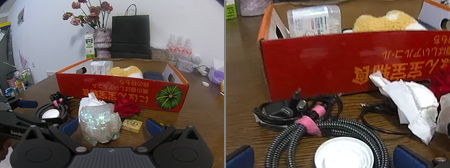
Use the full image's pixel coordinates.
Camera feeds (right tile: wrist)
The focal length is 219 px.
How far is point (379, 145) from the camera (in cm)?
15.8
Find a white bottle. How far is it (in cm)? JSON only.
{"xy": [314, 20], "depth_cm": 33.1}
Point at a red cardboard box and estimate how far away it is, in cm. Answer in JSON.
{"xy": [326, 67], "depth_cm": 21.3}
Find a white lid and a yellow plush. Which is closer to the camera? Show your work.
White lid: at (344, 162), depth ≈ 14.5 cm
Yellow plush: at (384, 21), depth ≈ 29.6 cm
Compare the depths: 14.5 < 29.6
Closer: white lid
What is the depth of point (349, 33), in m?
0.194
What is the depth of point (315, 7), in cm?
33.5
